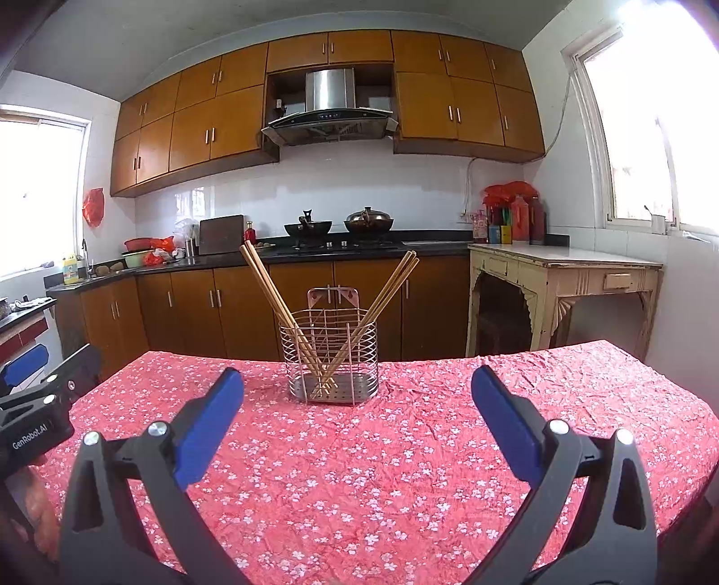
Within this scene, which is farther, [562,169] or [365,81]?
[365,81]

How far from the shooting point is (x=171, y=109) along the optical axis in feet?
4.590

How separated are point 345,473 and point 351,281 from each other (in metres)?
1.247

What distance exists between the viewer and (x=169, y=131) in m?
1.443

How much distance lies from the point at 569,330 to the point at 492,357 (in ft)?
4.794

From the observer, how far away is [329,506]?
21.2 cm

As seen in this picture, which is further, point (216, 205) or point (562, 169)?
point (216, 205)

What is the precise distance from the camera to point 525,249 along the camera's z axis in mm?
1010

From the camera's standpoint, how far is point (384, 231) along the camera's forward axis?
1.658 meters

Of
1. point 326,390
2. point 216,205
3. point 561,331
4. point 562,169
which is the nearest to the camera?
point 326,390

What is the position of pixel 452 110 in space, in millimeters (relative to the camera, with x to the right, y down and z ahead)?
(603, -1168, 1412)

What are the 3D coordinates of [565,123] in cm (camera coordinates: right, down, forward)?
(132.3, -108.7, 113.0)

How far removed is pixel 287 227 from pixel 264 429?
57.46 inches

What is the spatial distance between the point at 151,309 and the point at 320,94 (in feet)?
6.103

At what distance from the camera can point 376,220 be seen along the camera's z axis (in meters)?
1.593

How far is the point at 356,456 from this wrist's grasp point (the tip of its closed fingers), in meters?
0.220

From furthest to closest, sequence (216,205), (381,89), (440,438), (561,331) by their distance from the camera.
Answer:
(216,205) → (381,89) → (561,331) → (440,438)

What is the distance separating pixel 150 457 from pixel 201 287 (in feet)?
5.602

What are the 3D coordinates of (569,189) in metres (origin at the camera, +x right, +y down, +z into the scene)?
(1.346, -0.666, 1.286)

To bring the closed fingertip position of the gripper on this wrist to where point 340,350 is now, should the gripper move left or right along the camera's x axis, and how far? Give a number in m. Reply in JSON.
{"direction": "left", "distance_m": 0.027}

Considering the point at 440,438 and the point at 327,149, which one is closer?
the point at 440,438

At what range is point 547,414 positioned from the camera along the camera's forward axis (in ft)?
1.006

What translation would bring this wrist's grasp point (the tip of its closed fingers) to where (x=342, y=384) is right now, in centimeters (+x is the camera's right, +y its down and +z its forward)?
(-2.6, 11.0, 30.0)

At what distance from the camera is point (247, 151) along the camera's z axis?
150.5cm

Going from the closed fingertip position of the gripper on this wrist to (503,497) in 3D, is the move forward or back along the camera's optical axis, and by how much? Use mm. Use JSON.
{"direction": "forward", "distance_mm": 66}

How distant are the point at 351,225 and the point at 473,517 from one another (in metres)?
1.585

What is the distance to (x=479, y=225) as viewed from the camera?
1.823 metres
